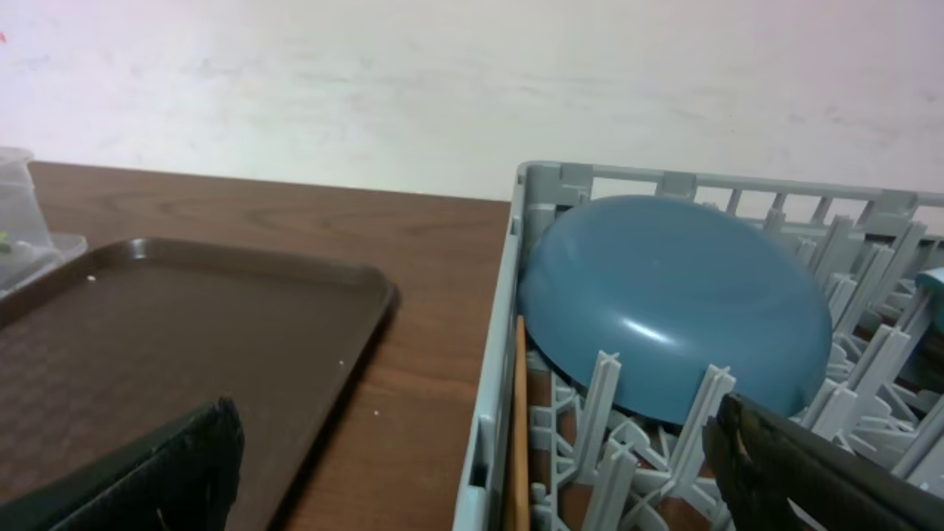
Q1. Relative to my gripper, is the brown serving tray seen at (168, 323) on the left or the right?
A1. Left

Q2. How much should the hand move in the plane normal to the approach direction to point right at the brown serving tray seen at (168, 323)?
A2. 0.24 m left; 0.13 m down

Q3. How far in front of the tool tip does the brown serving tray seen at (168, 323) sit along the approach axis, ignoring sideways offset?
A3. 0.25 m

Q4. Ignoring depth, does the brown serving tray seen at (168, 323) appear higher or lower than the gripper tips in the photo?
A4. Higher

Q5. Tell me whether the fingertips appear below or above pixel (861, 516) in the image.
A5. Above

